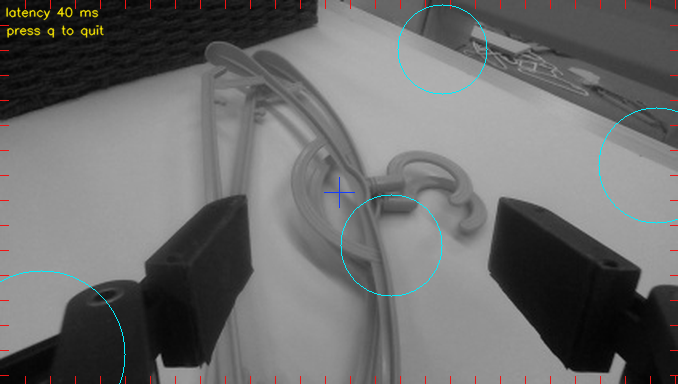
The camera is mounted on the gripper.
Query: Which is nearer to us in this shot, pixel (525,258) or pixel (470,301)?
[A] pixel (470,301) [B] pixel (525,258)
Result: B
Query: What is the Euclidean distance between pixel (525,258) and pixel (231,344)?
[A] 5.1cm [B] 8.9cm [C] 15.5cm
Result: C
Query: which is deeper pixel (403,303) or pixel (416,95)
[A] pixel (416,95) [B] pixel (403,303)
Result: A
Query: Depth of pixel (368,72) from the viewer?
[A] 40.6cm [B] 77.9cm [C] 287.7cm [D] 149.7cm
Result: A
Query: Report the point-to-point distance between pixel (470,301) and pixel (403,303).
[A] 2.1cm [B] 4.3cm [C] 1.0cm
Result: B
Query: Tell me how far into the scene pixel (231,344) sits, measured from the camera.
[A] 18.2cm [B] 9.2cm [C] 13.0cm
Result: A
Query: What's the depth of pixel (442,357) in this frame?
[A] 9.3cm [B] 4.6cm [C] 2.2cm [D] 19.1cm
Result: D
